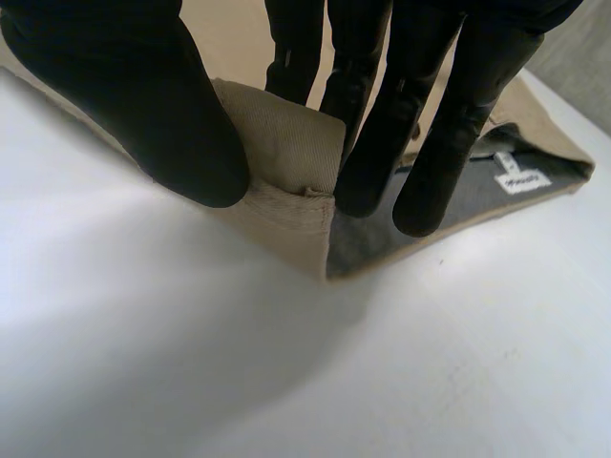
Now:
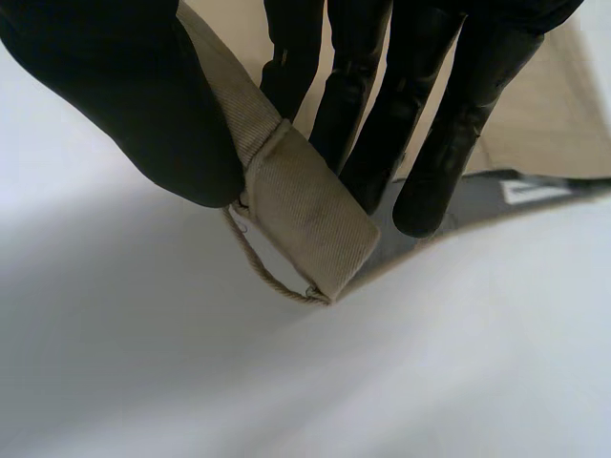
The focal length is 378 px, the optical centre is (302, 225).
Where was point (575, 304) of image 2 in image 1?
out of view
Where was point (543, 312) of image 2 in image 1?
out of view
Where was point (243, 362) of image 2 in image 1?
out of view
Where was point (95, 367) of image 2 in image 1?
out of view
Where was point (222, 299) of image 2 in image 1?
out of view
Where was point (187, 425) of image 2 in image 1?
out of view
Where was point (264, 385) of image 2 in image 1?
out of view
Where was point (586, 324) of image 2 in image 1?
out of view
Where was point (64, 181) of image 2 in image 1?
out of view
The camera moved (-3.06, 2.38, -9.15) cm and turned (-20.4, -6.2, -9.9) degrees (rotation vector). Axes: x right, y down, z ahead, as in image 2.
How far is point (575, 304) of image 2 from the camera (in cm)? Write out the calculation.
Same point in image 1: out of view, so can't triangulate
Depth ≈ 29.5 cm
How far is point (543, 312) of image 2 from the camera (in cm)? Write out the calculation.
Same point in image 1: out of view, so can't triangulate
Depth ≈ 28.9 cm
